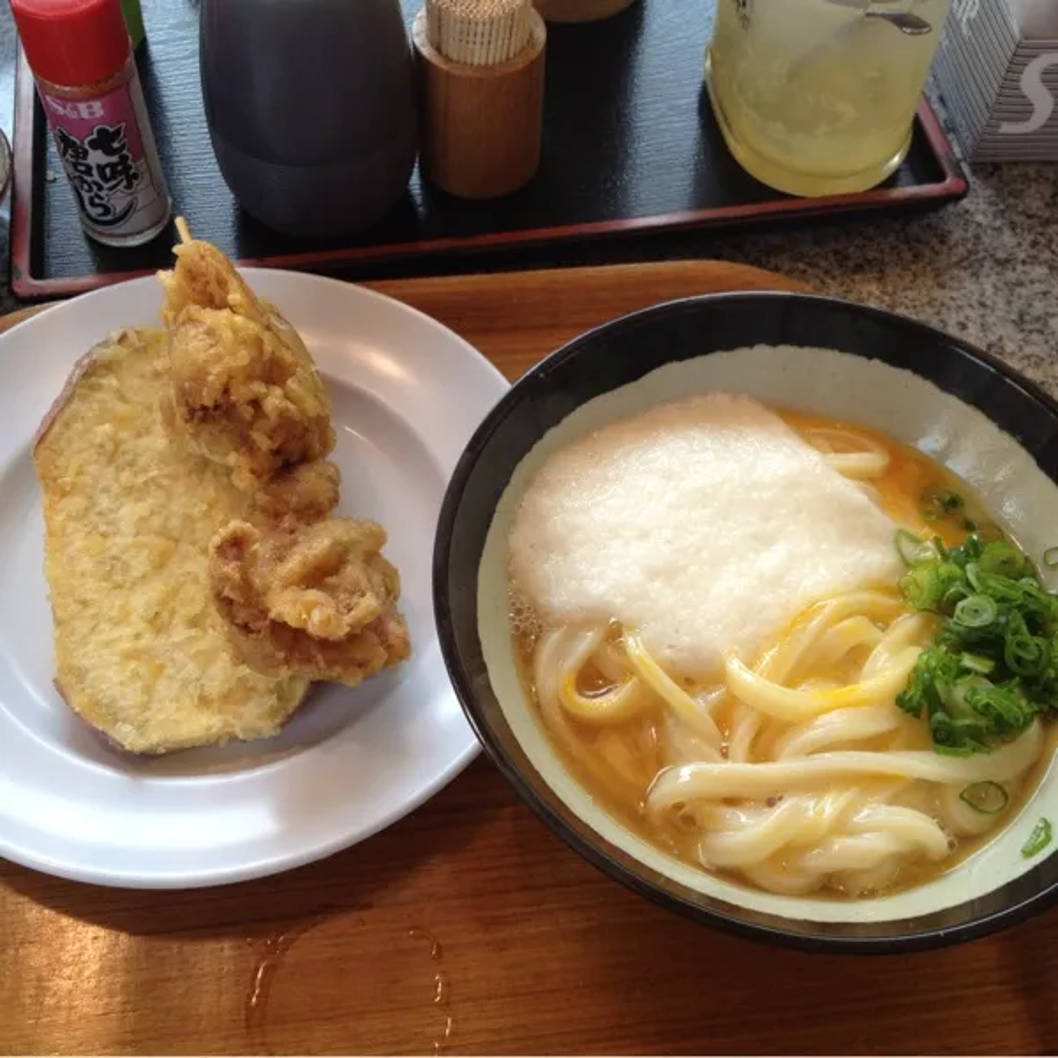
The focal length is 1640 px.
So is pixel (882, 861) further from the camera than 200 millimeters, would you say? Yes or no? Yes.
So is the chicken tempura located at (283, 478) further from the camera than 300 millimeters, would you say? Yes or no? Yes.
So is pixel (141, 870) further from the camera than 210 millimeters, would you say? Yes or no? Yes.
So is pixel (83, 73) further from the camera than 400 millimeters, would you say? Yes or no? Yes.
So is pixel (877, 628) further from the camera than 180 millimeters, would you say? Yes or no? Yes.
